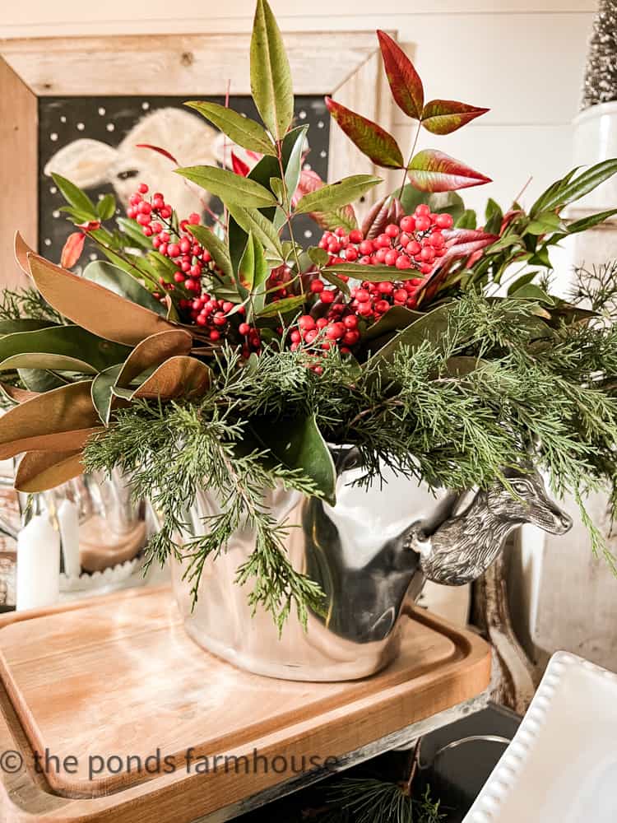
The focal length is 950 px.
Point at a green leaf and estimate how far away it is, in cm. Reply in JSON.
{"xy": [229, 186], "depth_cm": 68.4}
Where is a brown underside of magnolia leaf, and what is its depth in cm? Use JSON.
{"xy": [94, 305], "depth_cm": 67.2}
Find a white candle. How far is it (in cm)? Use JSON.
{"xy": [38, 564], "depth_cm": 112.1}
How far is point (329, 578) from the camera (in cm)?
76.5
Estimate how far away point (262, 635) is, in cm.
80.5
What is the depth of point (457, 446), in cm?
70.1
